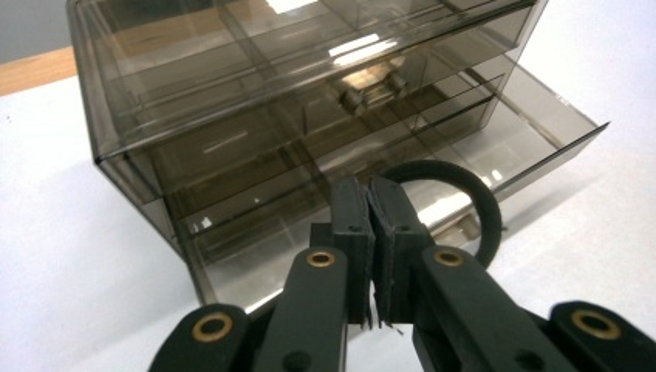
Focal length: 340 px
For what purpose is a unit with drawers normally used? Storing and organising small items
What's the camera's distance to the box at (x=256, y=117) (cm)? Reply in plain English. Judging by eye, the box at (x=256, y=117) is 14.0 cm from the camera.
Please compute the straight-line distance between the point at (x=407, y=84) and the point at (x=618, y=127). [cm] Reply in plain English. The vector from the point at (x=407, y=84) to the point at (x=618, y=127) has a length of 21.9 cm.
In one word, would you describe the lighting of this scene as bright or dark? Bright
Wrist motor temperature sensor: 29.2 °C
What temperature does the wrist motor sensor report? 29.2 °C
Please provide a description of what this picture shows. A black robotic gripper is positioned with a black ring-shaped item at its jaws, in front of a translucent smoky-grey drawer unit with an open drawer on a white surface.
